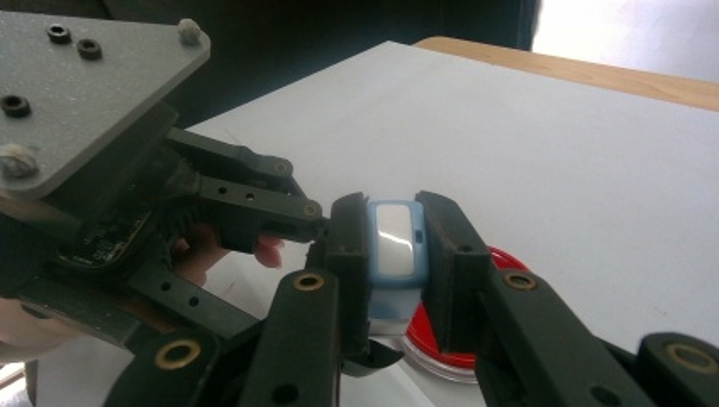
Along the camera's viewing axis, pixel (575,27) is 1357 mm out.
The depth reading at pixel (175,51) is 95 mm.
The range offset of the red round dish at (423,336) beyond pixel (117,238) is 71 mm.
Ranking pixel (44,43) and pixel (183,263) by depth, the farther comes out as pixel (183,263).
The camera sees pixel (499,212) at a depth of 255 mm.
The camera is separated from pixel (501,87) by 393 mm.
